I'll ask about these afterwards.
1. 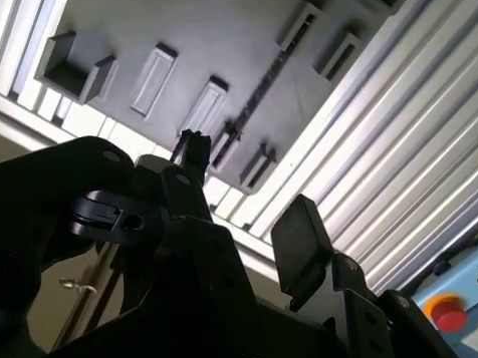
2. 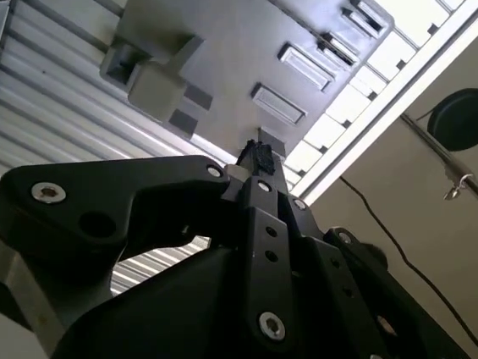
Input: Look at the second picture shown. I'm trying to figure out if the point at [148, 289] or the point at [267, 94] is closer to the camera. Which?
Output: the point at [148, 289]
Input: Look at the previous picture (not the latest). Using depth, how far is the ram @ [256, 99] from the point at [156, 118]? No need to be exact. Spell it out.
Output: eight centimetres
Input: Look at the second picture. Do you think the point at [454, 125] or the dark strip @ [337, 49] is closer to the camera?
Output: the dark strip @ [337, 49]
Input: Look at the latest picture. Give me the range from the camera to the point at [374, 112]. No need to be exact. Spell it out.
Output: thirty-six centimetres
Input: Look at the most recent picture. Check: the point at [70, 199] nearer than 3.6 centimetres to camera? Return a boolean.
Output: false
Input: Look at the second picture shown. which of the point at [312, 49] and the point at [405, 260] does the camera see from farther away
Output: the point at [405, 260]
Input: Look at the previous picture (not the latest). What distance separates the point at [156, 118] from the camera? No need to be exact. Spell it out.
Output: thirty-three centimetres
